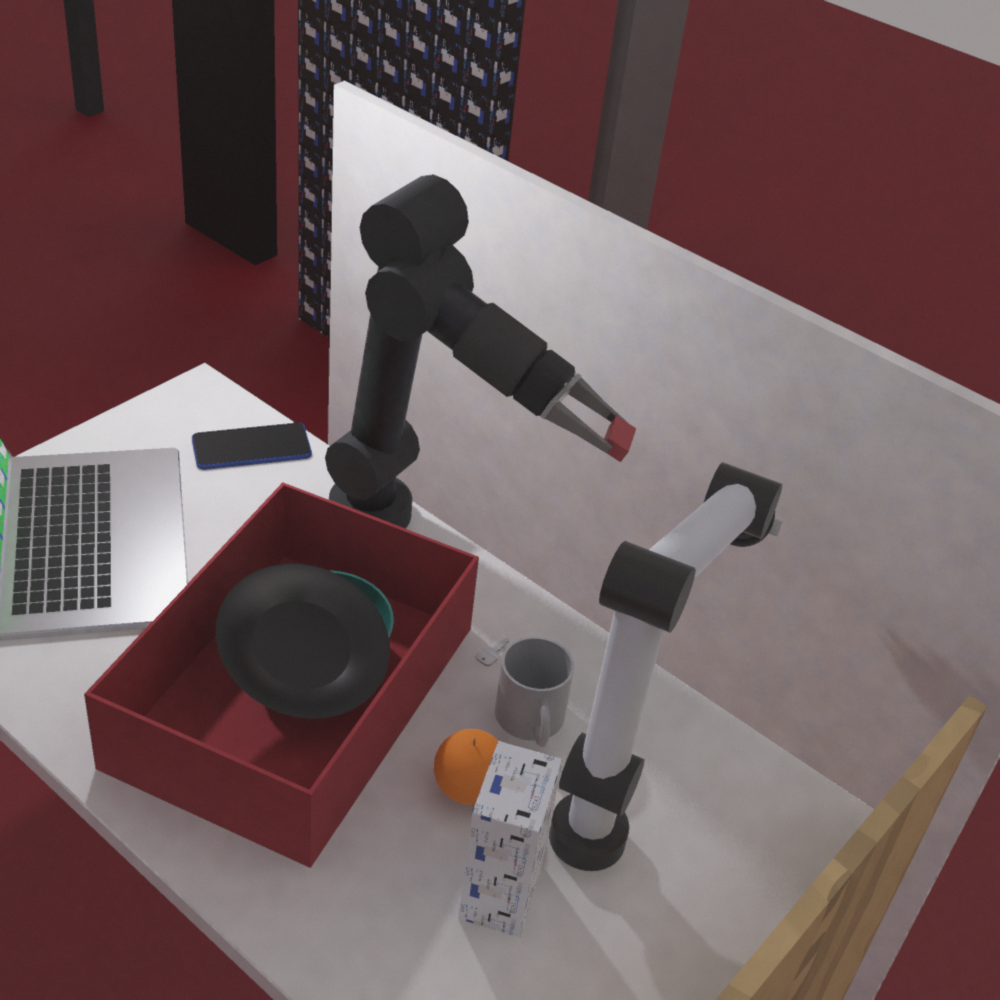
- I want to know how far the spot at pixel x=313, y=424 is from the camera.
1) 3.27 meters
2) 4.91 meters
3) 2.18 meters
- 1
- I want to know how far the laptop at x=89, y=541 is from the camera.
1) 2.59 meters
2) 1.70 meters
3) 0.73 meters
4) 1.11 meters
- 2
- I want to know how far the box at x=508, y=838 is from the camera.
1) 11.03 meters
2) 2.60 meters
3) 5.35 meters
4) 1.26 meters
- 4
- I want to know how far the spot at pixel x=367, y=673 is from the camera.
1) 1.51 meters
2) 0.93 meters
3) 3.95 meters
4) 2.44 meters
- 1
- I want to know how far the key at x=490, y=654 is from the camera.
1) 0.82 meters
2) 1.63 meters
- 2
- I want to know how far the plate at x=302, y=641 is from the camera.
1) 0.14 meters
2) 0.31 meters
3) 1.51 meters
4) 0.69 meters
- 3
